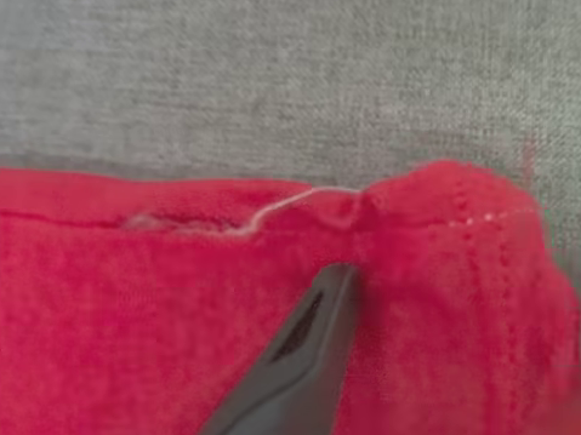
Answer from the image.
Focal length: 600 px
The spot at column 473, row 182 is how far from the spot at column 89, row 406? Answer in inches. 2.8 inches.
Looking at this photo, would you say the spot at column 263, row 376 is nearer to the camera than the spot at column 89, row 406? Yes.
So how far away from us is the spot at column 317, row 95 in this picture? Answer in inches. 4.4 inches.
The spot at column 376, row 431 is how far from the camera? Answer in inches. 4.0 inches.
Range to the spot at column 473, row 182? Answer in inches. 3.8 inches.
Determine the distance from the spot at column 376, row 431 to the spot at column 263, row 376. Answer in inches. 1.1 inches.
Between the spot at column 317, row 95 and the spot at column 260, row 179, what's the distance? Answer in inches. 0.7 inches.
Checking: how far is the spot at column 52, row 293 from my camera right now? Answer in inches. 4.4 inches.
